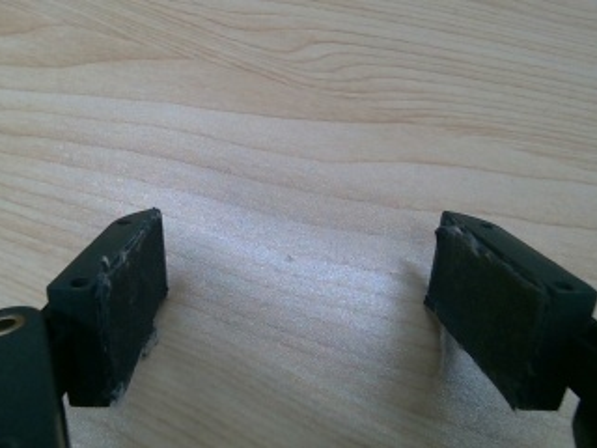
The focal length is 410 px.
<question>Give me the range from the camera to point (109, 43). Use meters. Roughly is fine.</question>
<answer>0.14 m.</answer>
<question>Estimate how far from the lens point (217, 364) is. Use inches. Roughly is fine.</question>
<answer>4 in.</answer>
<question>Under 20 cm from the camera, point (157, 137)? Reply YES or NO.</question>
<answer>YES.</answer>
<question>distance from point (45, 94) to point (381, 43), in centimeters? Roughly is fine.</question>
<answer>12 cm.</answer>
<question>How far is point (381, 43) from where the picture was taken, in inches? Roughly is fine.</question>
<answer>6 in.</answer>
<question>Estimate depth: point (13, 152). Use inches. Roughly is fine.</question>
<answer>5 in.</answer>
